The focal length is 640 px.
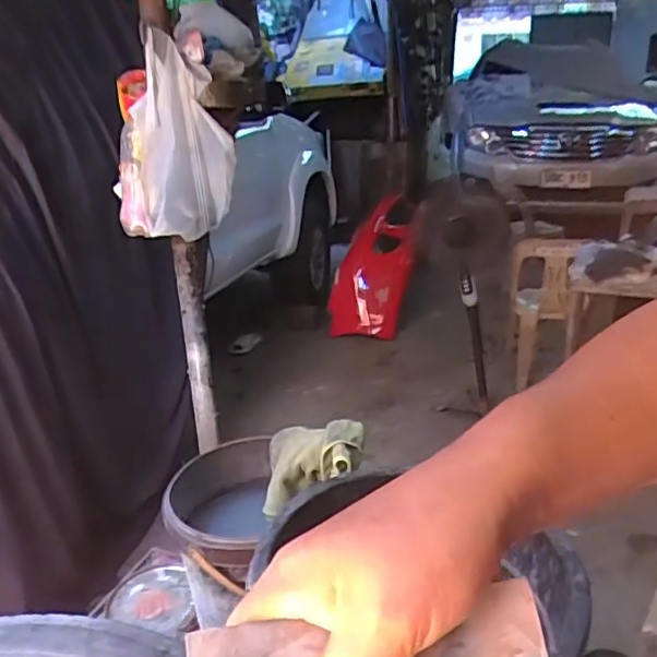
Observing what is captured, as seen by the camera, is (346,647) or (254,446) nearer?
(346,647)

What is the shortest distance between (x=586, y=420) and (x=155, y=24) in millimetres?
1303

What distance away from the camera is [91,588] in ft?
6.325

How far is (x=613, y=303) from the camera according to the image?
8.012 ft

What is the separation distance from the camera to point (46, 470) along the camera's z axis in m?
1.836

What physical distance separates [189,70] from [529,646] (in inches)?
53.25

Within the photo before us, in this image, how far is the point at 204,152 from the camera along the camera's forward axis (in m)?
1.369

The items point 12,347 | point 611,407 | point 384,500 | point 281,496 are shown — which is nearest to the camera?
point 384,500

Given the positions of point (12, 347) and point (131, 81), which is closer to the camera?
point (131, 81)

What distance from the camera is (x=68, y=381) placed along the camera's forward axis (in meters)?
1.924

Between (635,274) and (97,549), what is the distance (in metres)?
1.935

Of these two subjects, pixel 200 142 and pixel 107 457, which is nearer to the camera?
pixel 200 142

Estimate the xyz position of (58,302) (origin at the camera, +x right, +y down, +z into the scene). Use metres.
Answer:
(-0.782, -0.074, 1.862)

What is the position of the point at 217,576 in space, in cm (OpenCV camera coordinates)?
(-12.7, 28.5, 73.8)

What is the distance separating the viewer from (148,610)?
95.4cm

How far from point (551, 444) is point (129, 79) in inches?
56.38

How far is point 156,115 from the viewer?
53.35 inches

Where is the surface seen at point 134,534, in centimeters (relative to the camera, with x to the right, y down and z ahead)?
(-64.4, 68.4, 213.8)

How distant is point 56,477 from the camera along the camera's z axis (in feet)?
6.146

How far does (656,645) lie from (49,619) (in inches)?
43.81

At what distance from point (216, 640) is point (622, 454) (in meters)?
0.206

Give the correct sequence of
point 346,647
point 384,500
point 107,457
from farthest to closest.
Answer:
point 107,457 > point 384,500 > point 346,647

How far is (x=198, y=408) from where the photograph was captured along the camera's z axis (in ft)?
5.952
